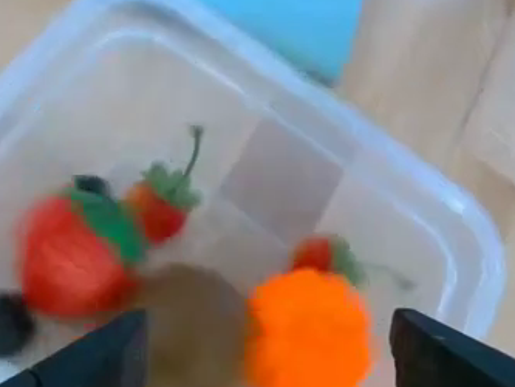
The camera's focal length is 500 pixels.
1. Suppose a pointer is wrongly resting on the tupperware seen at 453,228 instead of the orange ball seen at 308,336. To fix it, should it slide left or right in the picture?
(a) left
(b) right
(a)
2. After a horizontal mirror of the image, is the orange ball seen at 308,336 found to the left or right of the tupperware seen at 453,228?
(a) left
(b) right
(b)
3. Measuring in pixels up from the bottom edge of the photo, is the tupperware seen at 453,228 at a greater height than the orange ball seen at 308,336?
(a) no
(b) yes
(b)
